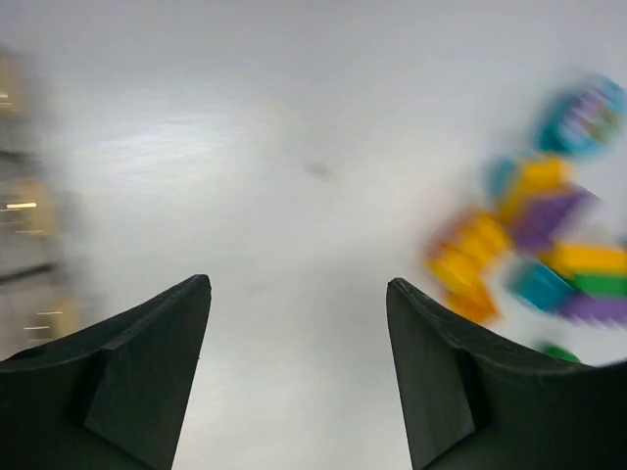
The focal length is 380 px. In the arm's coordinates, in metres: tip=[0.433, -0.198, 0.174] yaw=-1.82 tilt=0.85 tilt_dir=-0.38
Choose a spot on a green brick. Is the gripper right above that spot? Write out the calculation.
Green brick: pixel (602, 286)
Going straight down, the gripper lands at: (273, 255)
Error right in the picture: about 0.259 m
Error up in the picture: about -0.024 m
Picture right, in the arm's axes = (cos(yaw), sin(yaw)) = (cos(-1.82), sin(-1.82)) = (-0.247, -0.969)
Picture up, in the arm's axes = (-sin(yaw), cos(yaw)) = (0.969, -0.247)
Move = error right * picture right + error up * picture up = 0.259 * (-0.247, -0.969) + (-0.024) * (0.969, -0.247) = (-0.087, -0.245) m
Goal = tip + move = (0.433, -0.198) + (-0.087, -0.245) = (0.346, -0.443) m
Length of the move = sqrt((-0.087)^2 + (-0.245)^2) = 0.260 m
Lined up (within 0.02 m)? 0.260 >= 0.02, so no
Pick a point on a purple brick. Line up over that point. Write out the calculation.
Purple brick: pixel (534, 232)
Going straight down, the gripper lands at: (273, 255)
Error right in the picture: about 0.183 m
Error up in the picture: about 0.020 m
Picture right, in the arm's axes = (cos(yaw), sin(yaw)) = (cos(-1.82), sin(-1.82)) = (-0.247, -0.969)
Picture up, in the arm's axes = (-sin(yaw), cos(yaw)) = (0.969, -0.247)
Move = error right * picture right + error up * picture up = 0.183 * (-0.247, -0.969) + 0.020 * (0.969, -0.247) = (-0.026, -0.182) m
Goal = tip + move = (0.433, -0.198) + (-0.026, -0.182) = (0.407, -0.380) m
Length of the move = sqrt((-0.026)^2 + (-0.182)^2) = 0.184 m
Already lined up (within 0.02 m)? 0.184 >= 0.02, so no
